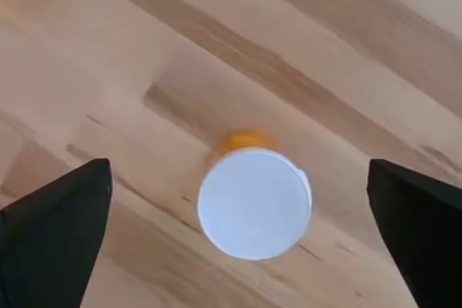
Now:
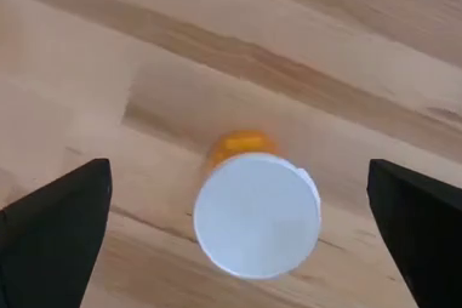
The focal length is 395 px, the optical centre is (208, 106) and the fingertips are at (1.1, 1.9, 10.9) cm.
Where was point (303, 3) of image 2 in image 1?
[327, 27]
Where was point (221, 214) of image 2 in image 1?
[224, 197]
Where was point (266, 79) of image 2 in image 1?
[280, 88]
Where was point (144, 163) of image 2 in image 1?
[155, 142]
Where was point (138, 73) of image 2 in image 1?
[166, 60]
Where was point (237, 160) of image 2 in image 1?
[244, 152]
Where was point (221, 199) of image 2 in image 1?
[224, 185]
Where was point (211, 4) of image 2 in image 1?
[245, 11]
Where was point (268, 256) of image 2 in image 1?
[259, 242]
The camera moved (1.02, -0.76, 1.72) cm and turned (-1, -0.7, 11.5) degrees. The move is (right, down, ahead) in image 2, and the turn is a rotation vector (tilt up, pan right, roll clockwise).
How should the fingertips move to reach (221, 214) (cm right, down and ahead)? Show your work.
In image 1: (224, 197)
Lens distortion: small
With the camera's turn undone = (224, 197) rotated by (1, 0.7, -11.5) degrees = (246, 184)
Parallax in y = 184 - 214 = -30 px
Pixels from centre = 184 - 106 = 78 px
Depth = (focal length * move down - pixels from centre * move ahead) / parallax = (395 * (-0.76) - 78 * 1.72) / (-30) = (-300.2 - 134.16) / (-30) = -434.36 / (-30) = 14.5 cm
Right of the camera = (x - centre x) * depth / focal length = (221 - 208) * 14.5 / 395 = 0.5 cm
Down from the camera = (y - centre y) * depth / focal length = (214 - 106) * 14.5 / 395 = 4.0 cm
From the fingertips = (right, down, depth) - fingertips = (0.5, 4.0, 14.5) - (1.1, 1.9, 10.9) = (-0.6, 2.1, 3.6) cm
Between the fingers? no
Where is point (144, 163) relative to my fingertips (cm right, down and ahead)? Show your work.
In image 1: (155, 142)
Lens distortion: small
With the camera's turn undone = (155, 142) rotated by (1, 0.7, -11.5) degrees = (167, 144)
Parallax in x = 167 - 144 = 23 px
Pixels from centre = 167 - 208 = -41 px
Depth = (focal length * move right - pixels from centre * move ahead) / parallax = (395 * 1.02 - (-41) * 1.72) / 23 = (402.9 - (-70.52)) / 23 = 473.42 / 23 = 20.6 cm
Right of the camera = (x - centre x) * depth / focal length = (144 - 208) * 20.6 / 395 = -3.3 cm
Down from the camera = (y - centre y) * depth / focal length = (163 - 106) * 20.6 / 395 = 3.0 cm
From the fingertips = (right, down, depth) - fingertips = (-3.3, 3.0, 20.6) - (1.1, 1.9, 10.9) = (-4.4, 1.1, 9.7) cm
Between the fingers? no
